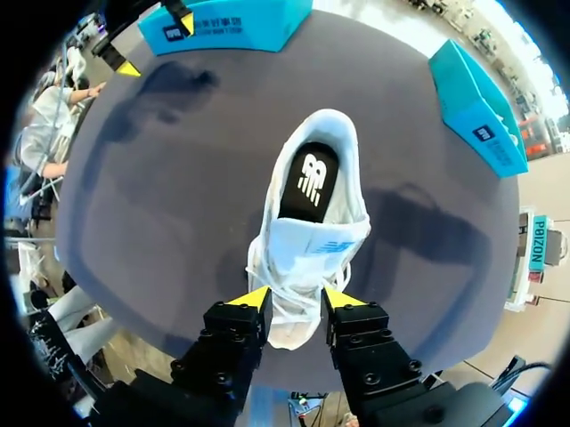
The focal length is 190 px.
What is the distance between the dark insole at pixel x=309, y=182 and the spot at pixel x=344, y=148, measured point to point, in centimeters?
5.9 cm

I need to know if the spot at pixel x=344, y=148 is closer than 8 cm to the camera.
no

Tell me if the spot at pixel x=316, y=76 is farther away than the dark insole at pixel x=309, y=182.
yes

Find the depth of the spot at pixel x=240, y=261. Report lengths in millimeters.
251 mm

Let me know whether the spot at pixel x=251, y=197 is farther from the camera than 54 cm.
no

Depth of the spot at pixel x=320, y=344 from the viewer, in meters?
0.256 m

